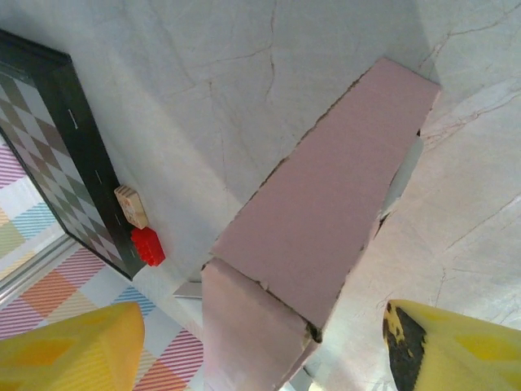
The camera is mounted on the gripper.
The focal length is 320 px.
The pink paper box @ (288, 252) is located 2.1 centimetres from the end effector's fingertips.
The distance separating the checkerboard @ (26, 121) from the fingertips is 38.6 centimetres.
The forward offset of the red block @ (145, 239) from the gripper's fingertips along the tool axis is 30.0 centimetres.
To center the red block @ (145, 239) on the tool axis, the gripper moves 15.7 centimetres left and 17.6 centimetres down.
